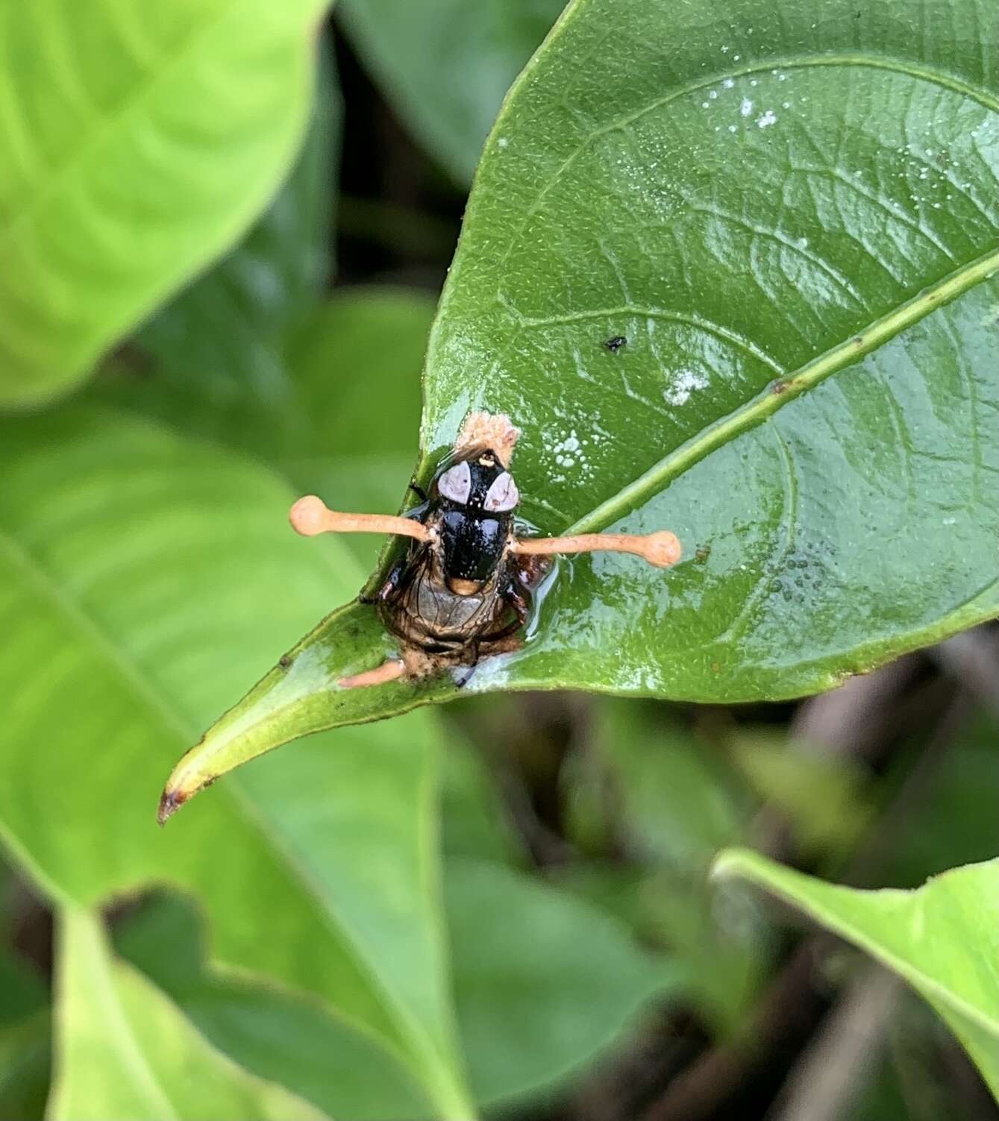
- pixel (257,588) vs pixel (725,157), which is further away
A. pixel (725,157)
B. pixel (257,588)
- B. pixel (257,588)
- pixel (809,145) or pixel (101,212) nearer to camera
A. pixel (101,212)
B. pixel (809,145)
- B. pixel (809,145)
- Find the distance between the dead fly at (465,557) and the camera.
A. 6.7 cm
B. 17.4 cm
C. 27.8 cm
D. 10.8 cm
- A. 6.7 cm
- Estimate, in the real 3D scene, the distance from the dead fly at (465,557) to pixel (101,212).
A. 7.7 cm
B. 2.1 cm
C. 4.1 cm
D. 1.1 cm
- C. 4.1 cm
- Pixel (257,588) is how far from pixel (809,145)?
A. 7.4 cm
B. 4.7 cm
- B. 4.7 cm
